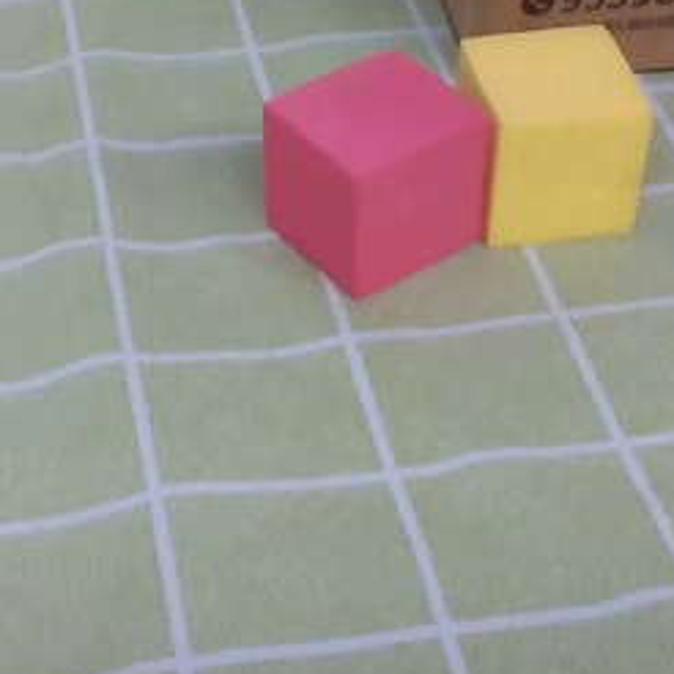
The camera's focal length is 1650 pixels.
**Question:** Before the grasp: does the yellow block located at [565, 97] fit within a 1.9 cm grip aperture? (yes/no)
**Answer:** no

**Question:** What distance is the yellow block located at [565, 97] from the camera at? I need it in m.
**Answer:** 0.379 m, roughly.

